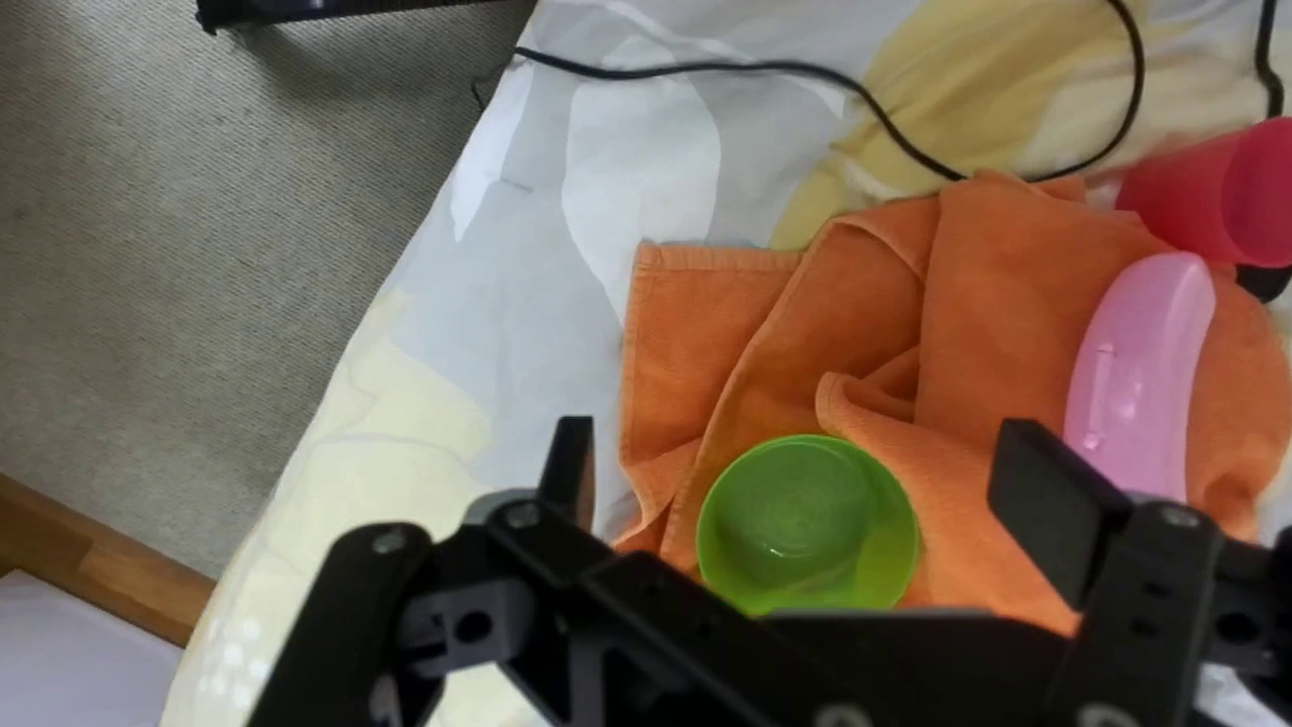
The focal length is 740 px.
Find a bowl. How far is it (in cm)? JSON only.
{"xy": [798, 516], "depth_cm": 44.3}
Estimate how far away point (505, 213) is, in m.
0.417
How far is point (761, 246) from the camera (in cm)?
43.5
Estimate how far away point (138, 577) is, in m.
1.101
